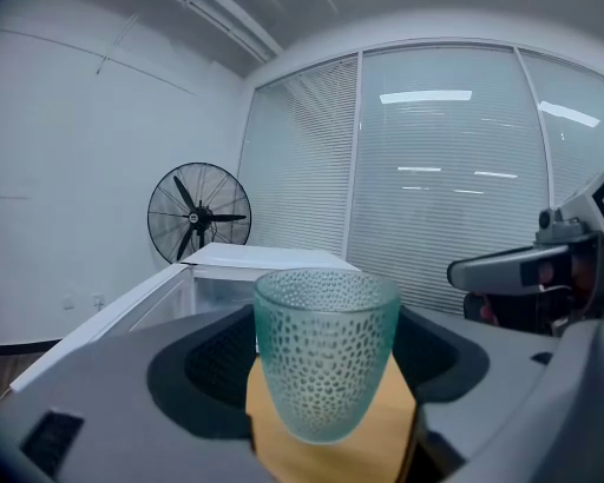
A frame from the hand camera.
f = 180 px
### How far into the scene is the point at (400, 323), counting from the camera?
7.2 centimeters

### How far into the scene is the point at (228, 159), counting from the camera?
150.3 centimeters

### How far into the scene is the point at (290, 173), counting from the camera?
116.8 centimeters

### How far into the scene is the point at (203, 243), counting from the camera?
123.2 centimeters

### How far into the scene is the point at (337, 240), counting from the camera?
100.1 centimeters

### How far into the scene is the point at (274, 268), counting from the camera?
39.9 centimeters

